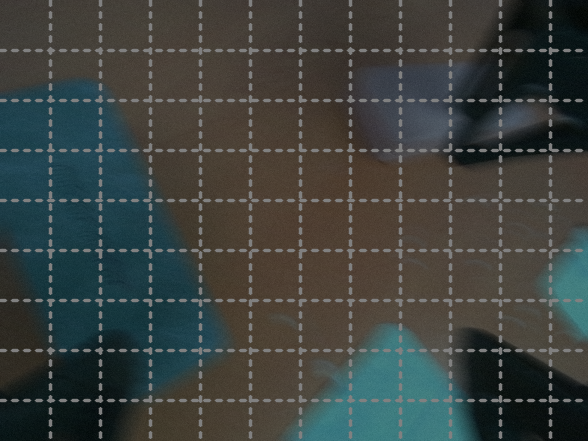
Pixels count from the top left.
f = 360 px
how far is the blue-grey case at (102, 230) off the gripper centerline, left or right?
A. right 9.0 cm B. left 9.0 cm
B. left 9.0 cm
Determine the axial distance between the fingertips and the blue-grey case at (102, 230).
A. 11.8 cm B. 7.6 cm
B. 7.6 cm
